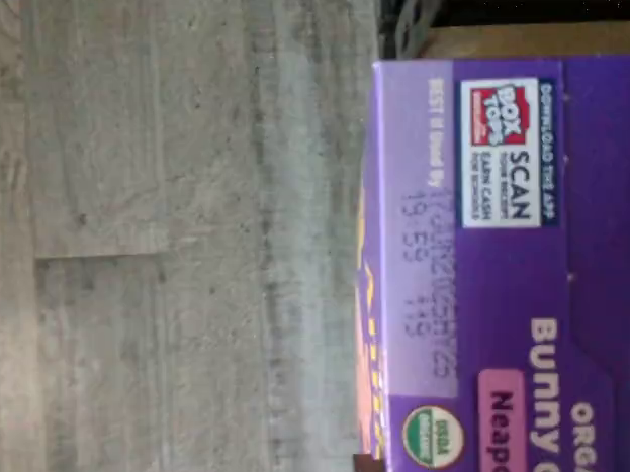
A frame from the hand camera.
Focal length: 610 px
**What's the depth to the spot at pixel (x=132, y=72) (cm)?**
That's 39.4 cm.

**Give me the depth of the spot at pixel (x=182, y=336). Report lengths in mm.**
I'd estimate 393 mm.

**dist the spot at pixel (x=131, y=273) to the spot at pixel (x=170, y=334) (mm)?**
roughly 46 mm

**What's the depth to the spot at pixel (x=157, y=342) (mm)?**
About 392 mm.

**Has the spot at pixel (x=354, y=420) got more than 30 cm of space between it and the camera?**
yep

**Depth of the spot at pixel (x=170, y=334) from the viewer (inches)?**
Somewhere near 15.5 in.

